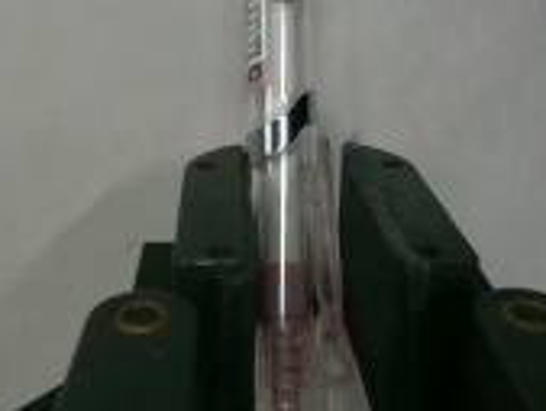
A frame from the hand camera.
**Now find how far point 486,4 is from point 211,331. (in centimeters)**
~9.4 centimeters.

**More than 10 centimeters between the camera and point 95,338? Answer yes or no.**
No.

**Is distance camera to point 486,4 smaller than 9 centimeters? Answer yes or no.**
No.

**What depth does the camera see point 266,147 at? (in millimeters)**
~93 millimeters.

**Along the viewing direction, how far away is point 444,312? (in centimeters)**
~7.3 centimeters.

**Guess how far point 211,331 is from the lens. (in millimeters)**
~73 millimeters.

